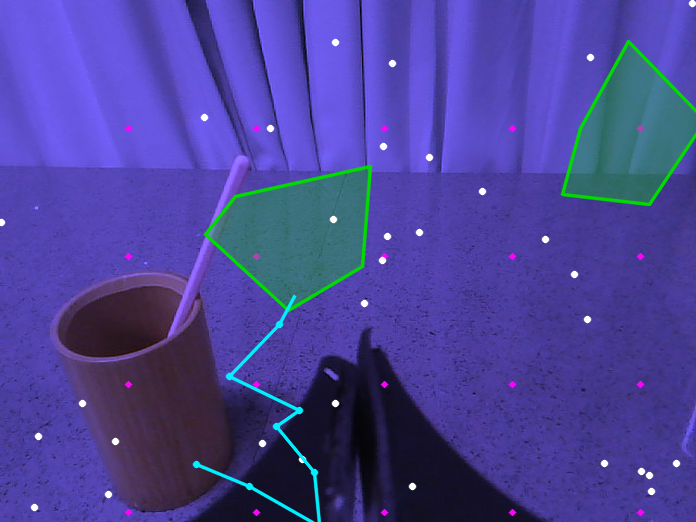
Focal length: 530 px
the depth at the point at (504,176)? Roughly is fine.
Its depth is about 76 cm.
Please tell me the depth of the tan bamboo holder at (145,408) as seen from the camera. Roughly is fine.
Around 29 cm.
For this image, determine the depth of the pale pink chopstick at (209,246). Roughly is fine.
Maybe 30 cm.
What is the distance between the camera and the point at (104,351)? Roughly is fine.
34 cm.
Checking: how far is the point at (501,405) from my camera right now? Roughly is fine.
That's 41 cm.
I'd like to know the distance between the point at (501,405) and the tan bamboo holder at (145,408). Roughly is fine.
They're about 26 cm apart.
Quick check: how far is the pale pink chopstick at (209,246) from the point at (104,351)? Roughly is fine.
It's about 11 cm.
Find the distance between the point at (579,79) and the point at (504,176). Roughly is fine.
Around 15 cm, point to point.
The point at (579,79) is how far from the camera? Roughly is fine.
About 68 cm from the camera.
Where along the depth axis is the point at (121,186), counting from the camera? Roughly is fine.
I'd estimate 78 cm.
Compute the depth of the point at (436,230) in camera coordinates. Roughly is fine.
It's about 64 cm away.
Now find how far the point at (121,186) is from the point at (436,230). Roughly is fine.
It's about 46 cm.
